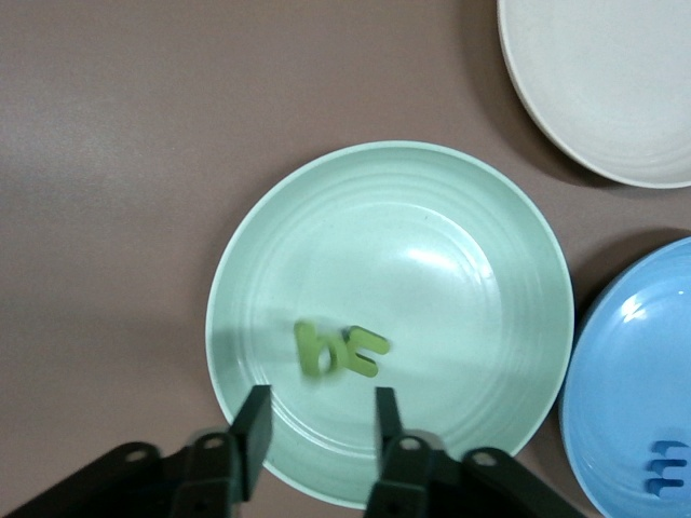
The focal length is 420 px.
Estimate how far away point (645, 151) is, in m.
0.25
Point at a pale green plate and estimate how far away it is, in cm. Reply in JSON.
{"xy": [406, 242], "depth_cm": 23.7}
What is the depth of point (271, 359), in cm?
22.9
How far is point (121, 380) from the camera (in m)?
0.23
